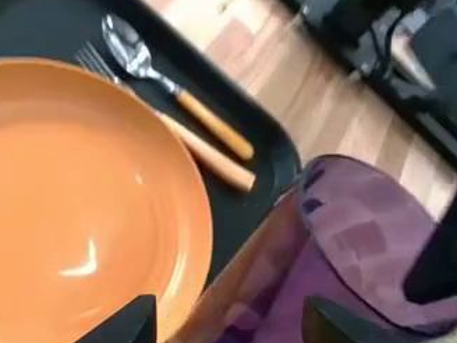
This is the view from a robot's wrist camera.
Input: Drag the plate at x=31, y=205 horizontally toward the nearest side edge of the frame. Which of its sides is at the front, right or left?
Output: left
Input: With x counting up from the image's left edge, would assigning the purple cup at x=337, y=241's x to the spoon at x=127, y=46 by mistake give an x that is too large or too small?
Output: too large
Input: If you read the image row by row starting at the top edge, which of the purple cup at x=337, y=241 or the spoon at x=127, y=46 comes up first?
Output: the spoon
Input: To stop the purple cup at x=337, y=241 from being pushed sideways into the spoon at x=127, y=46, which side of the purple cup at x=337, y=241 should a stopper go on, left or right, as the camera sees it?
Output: left
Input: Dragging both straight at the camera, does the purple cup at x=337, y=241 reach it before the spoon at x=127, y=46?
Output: yes
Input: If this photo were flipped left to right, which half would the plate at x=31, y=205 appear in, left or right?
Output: right
